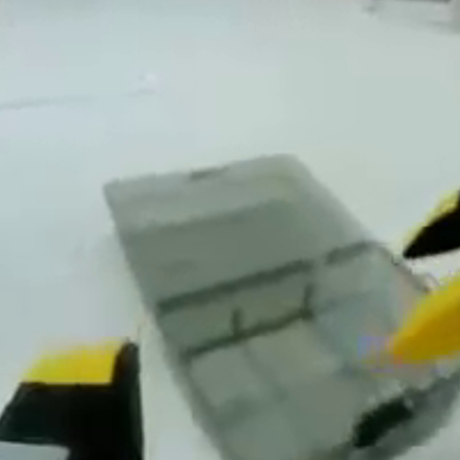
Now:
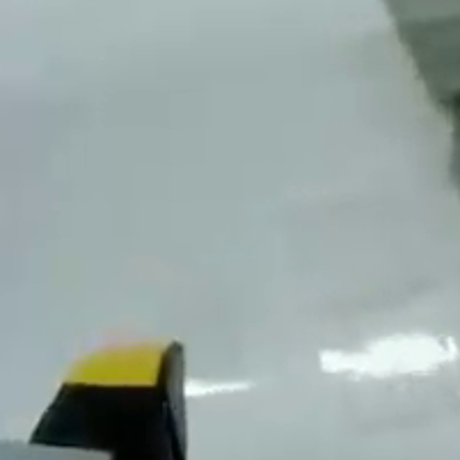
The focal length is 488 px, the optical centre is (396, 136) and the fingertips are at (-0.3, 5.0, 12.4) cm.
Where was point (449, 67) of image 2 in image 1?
[158, 275]
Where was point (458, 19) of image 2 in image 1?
[172, 225]
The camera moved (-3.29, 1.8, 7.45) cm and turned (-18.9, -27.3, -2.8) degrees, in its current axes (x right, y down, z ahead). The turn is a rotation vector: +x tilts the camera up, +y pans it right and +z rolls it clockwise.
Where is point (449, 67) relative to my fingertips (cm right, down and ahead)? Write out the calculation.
In image 1: (158, 275)
Lens distortion: too large to triangulate
Estimated depth: about 23.7 cm
Right of the camera = (x - centre x) * depth / focal length = (449 - 396) * 23.7 / 488 = 2.6 cm
Down from the camera = (y - centre y) * depth / focal length = (67 - 136) * 23.7 / 488 = -3.4 cm
Offset = (right, down, depth) - fingertips = (2.6, -3.4, 23.7) - (-0.3, 5.0, 12.4) = (2.9, -8.4, 11.3) cm
If I closed now, would that point be between the fingertips? no
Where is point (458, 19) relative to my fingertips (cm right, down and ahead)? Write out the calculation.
In image 1: (172, 225)
Lens distortion: too large to triangulate
Estimated depth: about 27.0 cm
Right of the camera = (x - centre x) * depth / focal length = (458 - 396) * 27.0 / 488 = 3.4 cm
Down from the camera = (y - centre y) * depth / focal length = (19 - 136) * 27.0 / 488 = -6.5 cm
Offset = (right, down, depth) - fingertips = (3.4, -6.5, 27.0) - (-0.3, 5.0, 12.4) = (3.7, -11.5, 14.6) cm
If I closed now, would that point be between the fingertips? no
